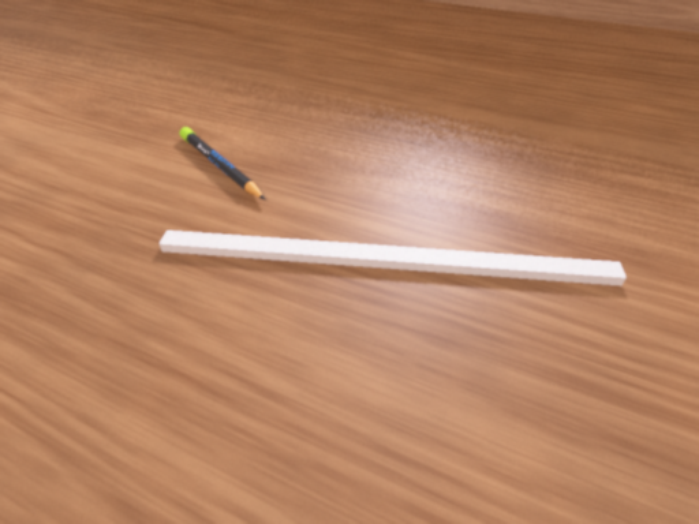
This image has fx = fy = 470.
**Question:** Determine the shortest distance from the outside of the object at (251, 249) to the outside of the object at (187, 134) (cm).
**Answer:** 4 cm.

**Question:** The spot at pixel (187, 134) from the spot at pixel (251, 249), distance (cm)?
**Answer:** 17 cm.

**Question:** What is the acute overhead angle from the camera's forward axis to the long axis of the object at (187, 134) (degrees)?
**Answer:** 39°.

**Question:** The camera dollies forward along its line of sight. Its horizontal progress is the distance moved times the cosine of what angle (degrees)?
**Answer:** 44°.

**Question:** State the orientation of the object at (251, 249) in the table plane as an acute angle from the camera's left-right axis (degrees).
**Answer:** 7°.

